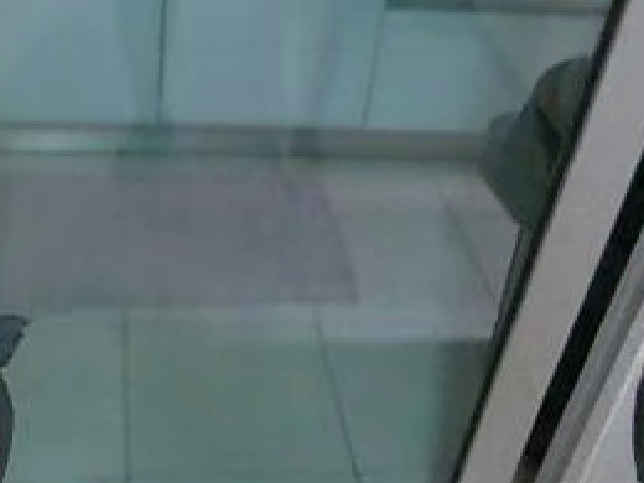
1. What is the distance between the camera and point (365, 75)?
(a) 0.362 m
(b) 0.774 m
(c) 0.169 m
b
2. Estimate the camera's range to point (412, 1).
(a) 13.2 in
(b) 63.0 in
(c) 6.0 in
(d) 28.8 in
d
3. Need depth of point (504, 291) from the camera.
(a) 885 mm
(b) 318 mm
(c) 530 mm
a
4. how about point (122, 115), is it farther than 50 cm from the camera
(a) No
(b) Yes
b
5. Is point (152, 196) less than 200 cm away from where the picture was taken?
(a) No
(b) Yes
b
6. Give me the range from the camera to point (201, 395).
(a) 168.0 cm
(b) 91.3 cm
b
